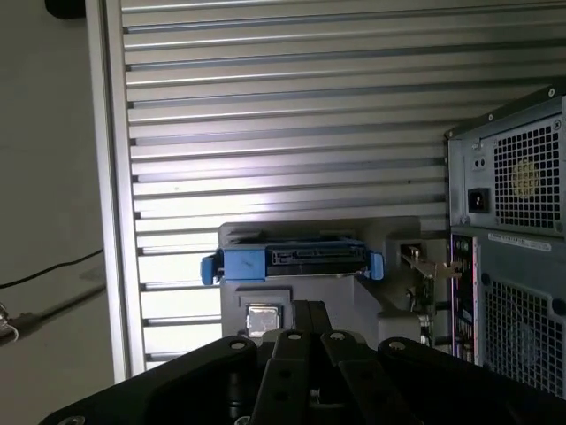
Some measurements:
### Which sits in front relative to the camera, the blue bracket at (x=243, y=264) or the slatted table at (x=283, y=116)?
the blue bracket

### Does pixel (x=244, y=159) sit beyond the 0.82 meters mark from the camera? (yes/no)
no

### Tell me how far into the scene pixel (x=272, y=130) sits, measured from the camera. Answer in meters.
approximately 0.377 meters

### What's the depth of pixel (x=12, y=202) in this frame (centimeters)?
approximately 120.3 centimeters

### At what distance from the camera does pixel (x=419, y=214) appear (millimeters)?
approximately 379 millimeters

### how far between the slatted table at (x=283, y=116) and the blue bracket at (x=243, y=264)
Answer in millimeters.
approximately 208 millimeters

